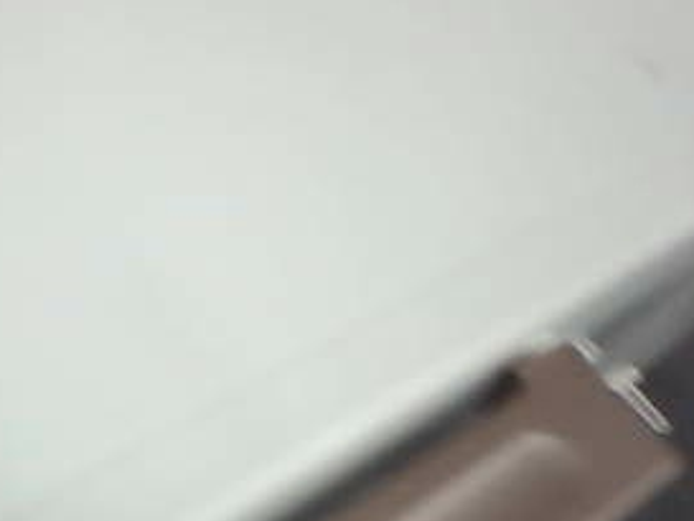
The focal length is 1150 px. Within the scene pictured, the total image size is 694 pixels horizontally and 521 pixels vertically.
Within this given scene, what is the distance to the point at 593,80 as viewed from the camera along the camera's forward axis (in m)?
0.199

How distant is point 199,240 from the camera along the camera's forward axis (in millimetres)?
145

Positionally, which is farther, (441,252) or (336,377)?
(441,252)

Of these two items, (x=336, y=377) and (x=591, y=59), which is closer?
(x=336, y=377)

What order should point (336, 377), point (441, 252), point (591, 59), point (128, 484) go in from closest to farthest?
point (128, 484) < point (336, 377) < point (441, 252) < point (591, 59)

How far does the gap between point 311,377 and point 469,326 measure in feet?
0.085

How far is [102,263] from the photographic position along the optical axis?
0.449ft

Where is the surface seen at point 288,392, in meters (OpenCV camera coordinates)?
(-0.007, 0.016, 0.136)

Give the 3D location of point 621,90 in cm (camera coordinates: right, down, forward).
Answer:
(4.4, -2.7, 20.0)

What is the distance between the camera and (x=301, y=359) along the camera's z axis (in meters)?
0.140

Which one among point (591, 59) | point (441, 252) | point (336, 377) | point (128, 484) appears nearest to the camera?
point (128, 484)

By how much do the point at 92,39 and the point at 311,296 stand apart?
0.048m

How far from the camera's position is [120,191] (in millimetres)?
145

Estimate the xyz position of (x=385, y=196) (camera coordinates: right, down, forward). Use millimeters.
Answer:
(5, -9, 163)

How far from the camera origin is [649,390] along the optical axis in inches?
18.47

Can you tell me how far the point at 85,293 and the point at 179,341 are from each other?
12 mm

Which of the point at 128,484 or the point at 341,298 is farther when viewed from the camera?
the point at 341,298

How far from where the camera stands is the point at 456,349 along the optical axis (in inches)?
5.96

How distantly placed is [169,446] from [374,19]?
0.088m

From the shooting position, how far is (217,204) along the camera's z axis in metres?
0.150

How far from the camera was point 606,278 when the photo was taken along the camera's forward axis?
6.77 inches
